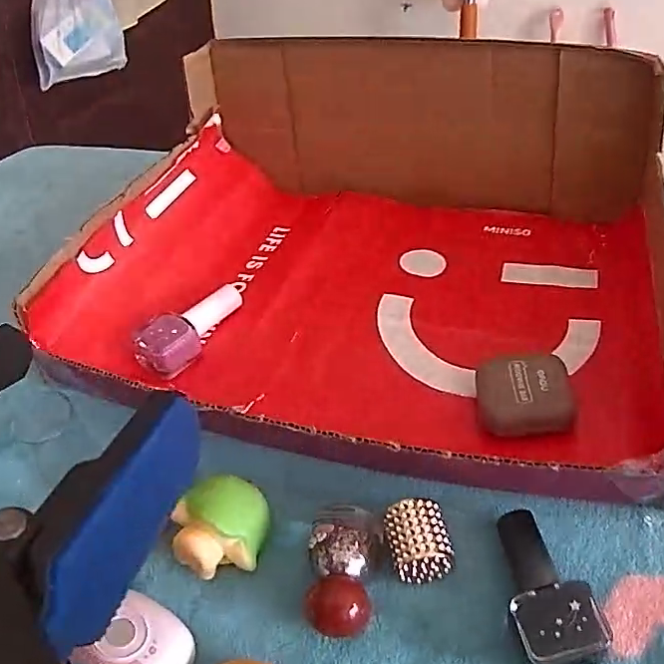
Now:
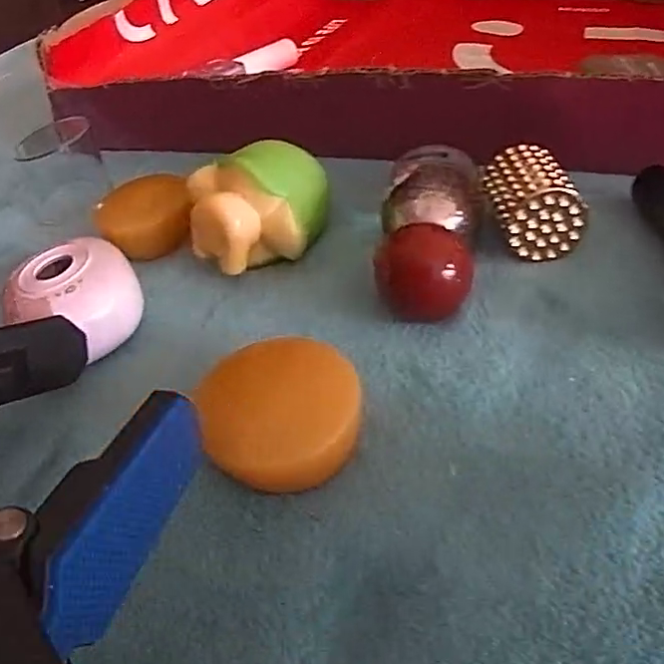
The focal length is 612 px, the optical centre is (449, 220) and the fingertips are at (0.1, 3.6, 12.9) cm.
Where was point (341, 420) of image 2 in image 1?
out of view
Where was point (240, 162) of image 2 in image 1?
[206, 514]
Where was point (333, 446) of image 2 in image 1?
out of view
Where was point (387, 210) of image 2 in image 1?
[313, 554]
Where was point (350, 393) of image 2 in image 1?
out of view
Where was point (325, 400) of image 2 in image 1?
out of view
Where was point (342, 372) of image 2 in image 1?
out of view
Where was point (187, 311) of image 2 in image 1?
[178, 600]
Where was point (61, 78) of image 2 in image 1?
[37, 334]
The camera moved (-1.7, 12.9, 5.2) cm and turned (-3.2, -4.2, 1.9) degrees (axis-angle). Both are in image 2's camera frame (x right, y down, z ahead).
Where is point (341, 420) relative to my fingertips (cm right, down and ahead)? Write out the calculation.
Match in image 1: out of view, so can't triangulate
Estimated depth ~ 11.6 cm
Right of the camera ~ -2.2 cm
Down from the camera ~ 4.0 cm
From the fingertips = (right, down, depth) - fingertips = (-2.2, 4.0, 11.6) - (0.1, 3.6, 12.9) = (-2.3, 0.4, -1.3) cm
Between the fingers? maybe
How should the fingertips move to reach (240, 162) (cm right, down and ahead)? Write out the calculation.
Match in image 1: (206, 514)
Lens distortion: too large to triangulate
Estimated depth ~ 17.8 cm
Right of the camera ~ -6.4 cm
Down from the camera ~ -1.8 cm
From the fingertips = (right, down, depth) - fingertips = (-6.4, -1.8, 17.8) - (0.1, 3.6, 12.9) = (-6.5, -5.4, 4.9) cm
Between the fingers? no
